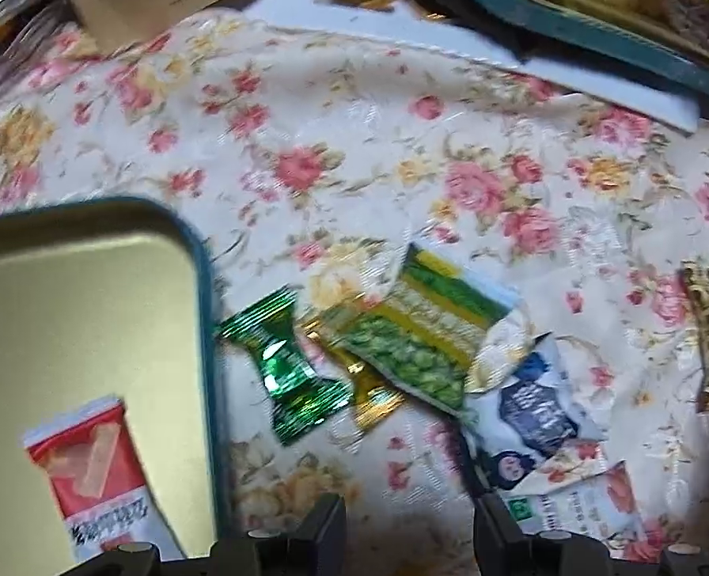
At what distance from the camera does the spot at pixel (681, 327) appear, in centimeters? 25.1
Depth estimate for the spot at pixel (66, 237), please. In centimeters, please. 25.6
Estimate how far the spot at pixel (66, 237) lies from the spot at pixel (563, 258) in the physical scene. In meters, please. 0.232
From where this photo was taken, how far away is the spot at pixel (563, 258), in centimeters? 26.1
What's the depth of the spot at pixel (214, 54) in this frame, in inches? 10.7
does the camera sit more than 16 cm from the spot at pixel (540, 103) Yes
